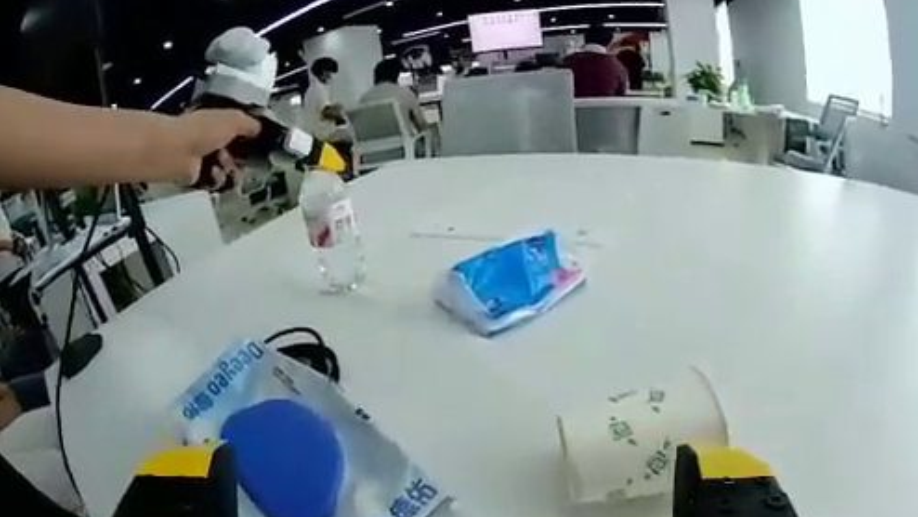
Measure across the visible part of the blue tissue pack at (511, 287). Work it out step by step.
True size ≈ 8.4 cm
Edge pixels: (493, 248), (527, 321)
Size in pixels = √((527 − 493)² + (321 − 248)²) = 81 px
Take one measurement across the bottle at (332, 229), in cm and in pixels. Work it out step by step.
True size ≈ 5.8 cm
Edge pixels: (308, 237), (355, 223)
Size in pixels = √((355 − 308)² + (237 − 223)²) = 49 px
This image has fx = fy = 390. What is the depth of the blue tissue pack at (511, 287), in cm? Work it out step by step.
Depth = focal length × true size / size in pixels = 390 × 8.4 / 81 = 40.4 cm
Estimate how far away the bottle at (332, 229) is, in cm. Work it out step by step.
Depth = focal length × true size / size in pixels = 390 × 5.8 / 49 = 46.2 cm
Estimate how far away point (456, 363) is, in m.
0.338
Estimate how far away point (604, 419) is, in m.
0.183
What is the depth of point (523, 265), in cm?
41.0
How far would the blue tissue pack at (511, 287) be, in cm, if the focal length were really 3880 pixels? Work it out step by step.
Depth = focal length × true size / size in pixels = 3880 × 8.4 / 81 = 402.4 cm
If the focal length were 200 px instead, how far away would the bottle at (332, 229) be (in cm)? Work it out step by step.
Depth = focal length × true size / size in pixels = 200 × 5.8 / 49 = 23.7 cm
